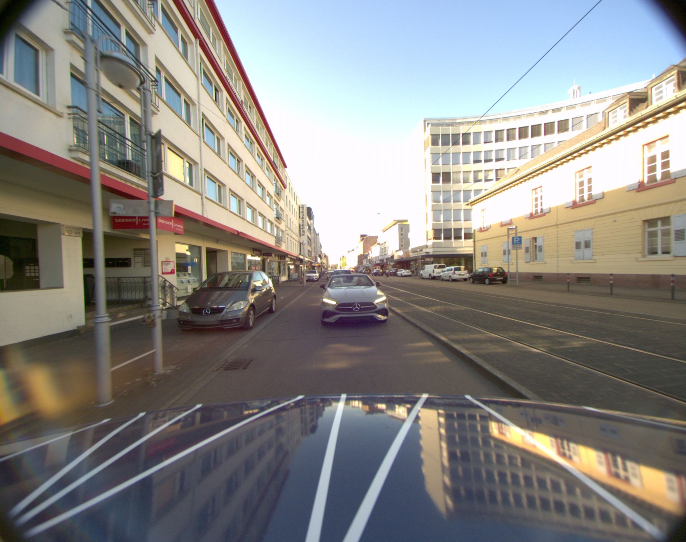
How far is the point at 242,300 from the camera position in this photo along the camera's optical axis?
6266 millimetres

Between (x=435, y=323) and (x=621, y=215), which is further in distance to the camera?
(x=621, y=215)

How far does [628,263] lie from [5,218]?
80.0 feet

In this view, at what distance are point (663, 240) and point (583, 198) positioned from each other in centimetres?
630

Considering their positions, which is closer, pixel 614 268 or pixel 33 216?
pixel 33 216

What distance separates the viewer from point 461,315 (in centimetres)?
767

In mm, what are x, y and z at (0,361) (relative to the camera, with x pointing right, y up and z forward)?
(-6491, -1661, 4548)

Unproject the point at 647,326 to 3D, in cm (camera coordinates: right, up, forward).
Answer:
(724, -127, 575)

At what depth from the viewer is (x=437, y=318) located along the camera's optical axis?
24.1 feet

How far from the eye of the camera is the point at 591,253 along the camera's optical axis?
51.3ft

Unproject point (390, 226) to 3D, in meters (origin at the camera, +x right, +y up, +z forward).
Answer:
(14.46, 14.72, 75.52)

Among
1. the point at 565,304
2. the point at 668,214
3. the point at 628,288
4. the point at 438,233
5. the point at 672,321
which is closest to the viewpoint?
the point at 672,321

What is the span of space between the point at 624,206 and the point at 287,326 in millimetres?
19625

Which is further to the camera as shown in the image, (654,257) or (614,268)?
(614,268)

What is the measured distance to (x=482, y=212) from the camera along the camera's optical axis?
88.4 feet

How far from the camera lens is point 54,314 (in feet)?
17.9

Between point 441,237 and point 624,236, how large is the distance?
3282cm

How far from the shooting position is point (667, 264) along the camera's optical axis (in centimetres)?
1204

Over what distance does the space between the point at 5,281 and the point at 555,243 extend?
27.4 metres

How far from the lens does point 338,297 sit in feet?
22.1

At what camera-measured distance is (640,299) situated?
33.3ft

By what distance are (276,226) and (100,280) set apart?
20288 mm

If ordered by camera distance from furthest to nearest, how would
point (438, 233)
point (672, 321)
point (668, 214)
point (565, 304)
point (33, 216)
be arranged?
1. point (438, 233)
2. point (668, 214)
3. point (565, 304)
4. point (672, 321)
5. point (33, 216)
